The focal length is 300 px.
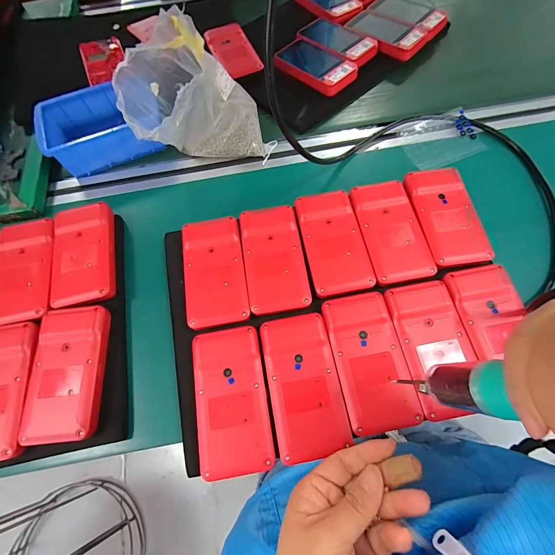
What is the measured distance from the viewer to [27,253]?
329mm

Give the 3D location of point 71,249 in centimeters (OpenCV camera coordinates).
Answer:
(-22.5, -3.1, 32.4)

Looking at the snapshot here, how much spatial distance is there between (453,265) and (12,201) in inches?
20.25

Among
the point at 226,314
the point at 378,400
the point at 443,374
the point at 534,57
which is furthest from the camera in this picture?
the point at 534,57

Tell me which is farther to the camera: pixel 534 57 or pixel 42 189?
pixel 534 57

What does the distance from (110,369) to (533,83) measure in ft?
5.457

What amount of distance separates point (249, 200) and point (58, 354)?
0.870ft

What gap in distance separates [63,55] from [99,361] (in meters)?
0.553

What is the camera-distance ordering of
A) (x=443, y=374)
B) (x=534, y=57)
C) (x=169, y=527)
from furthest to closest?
1. (x=534, y=57)
2. (x=169, y=527)
3. (x=443, y=374)

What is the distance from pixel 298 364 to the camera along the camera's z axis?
267mm

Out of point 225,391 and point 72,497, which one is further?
point 72,497

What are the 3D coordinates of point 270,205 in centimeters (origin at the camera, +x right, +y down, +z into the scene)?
(-0.8, -9.3, 38.1)

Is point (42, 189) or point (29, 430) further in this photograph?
point (42, 189)

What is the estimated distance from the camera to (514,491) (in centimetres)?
17.6

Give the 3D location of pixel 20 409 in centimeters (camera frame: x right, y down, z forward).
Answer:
(-23.2, 11.9, 26.7)

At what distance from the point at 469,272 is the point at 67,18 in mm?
783

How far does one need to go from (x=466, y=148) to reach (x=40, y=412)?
0.557 m

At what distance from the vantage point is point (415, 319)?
279mm

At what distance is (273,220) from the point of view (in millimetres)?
326

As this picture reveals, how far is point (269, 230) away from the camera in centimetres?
32.1

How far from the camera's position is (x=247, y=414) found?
0.253m

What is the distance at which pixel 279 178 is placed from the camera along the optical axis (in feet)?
1.280

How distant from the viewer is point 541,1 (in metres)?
0.975
